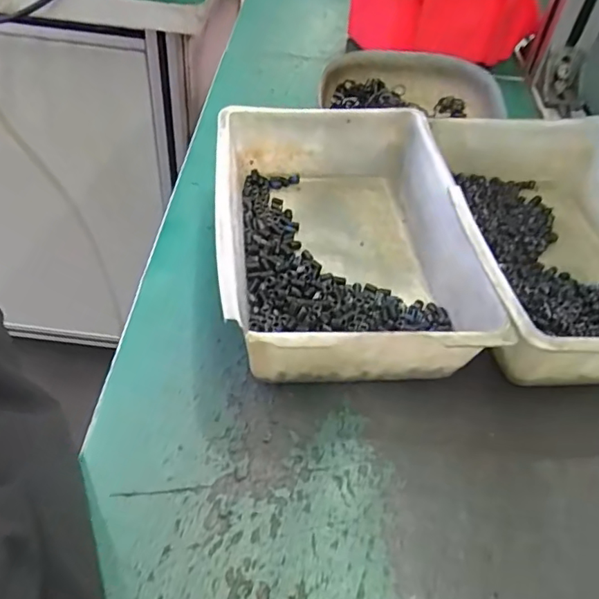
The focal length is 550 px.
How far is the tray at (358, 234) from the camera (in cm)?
33.2
